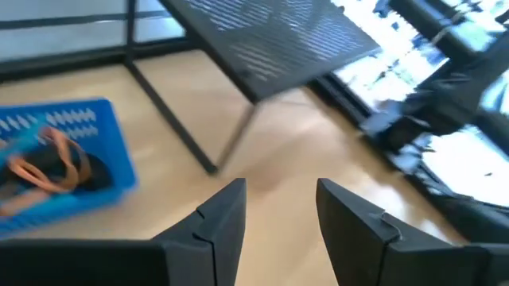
> In order to align with the blue tray at <83, 118>, should the arm translate left or right? Reply in plain English.
For alignment with the blue tray at <83, 118>, the direction of travel is left.
> Along the approach axis only, how far from the fingertips to the blue tray at <83, 118> (millimetres)? Reply in plain English.
Along where the gripper points, the separation between its tips and the blue tray at <83, 118> is 175 millimetres.
